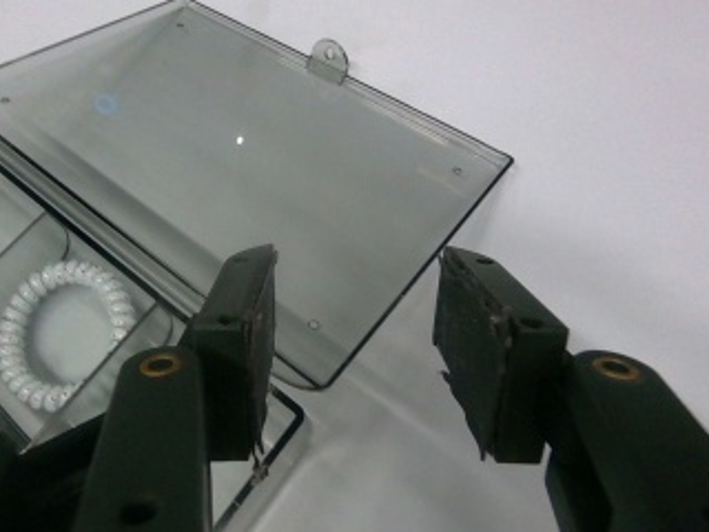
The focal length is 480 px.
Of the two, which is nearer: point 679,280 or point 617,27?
point 679,280

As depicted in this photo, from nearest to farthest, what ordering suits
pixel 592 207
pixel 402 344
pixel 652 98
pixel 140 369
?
pixel 140 369 < pixel 402 344 < pixel 592 207 < pixel 652 98

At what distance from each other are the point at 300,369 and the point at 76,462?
10.6cm

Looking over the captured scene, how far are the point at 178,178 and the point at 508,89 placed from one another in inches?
5.75

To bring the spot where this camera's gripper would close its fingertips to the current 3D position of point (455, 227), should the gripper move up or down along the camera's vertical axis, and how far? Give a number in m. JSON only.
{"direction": "up", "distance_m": 0.021}

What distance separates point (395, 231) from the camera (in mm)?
186

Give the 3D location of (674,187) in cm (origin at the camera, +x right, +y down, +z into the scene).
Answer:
(12.0, -3.0, 19.3)

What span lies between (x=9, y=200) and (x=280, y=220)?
0.118 m

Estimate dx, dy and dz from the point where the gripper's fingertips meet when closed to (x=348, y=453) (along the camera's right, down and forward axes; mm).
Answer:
(0, 54, 42)

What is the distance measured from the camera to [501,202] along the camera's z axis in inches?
7.52

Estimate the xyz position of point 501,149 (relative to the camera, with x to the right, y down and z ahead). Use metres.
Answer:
(0.059, -0.047, 0.201)

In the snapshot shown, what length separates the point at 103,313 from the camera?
6.74 inches

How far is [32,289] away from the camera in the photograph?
0.168 metres

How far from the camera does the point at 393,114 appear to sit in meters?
0.209

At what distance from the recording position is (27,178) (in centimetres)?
14.4

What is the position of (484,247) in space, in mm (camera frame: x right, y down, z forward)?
(47, -7, 184)

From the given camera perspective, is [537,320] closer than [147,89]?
Yes

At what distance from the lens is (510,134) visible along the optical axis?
8.03 inches

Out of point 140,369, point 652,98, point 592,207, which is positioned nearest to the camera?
point 140,369

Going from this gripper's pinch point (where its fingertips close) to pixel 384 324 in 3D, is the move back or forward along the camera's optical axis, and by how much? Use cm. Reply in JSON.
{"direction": "forward", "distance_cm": 5.9}

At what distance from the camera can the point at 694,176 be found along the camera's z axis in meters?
0.195

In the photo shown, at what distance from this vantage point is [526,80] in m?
0.215

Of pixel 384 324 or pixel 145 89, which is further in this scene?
pixel 145 89

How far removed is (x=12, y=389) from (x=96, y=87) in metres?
0.144

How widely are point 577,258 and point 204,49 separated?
0.189m

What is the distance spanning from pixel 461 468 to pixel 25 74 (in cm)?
26.3

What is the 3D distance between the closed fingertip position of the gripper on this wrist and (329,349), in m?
0.060
